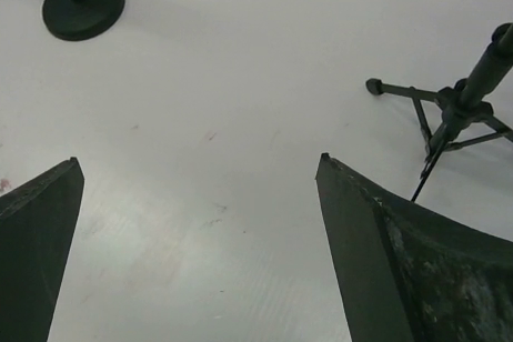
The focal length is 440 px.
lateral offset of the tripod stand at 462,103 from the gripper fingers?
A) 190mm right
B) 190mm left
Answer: A)
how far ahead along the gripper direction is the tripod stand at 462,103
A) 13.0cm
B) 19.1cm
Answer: A)
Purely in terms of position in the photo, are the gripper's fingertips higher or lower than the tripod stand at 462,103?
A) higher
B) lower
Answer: B)
